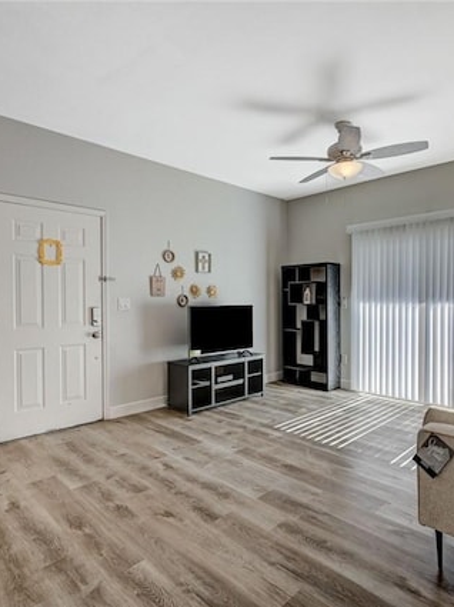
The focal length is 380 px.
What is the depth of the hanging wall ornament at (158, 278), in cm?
445.3
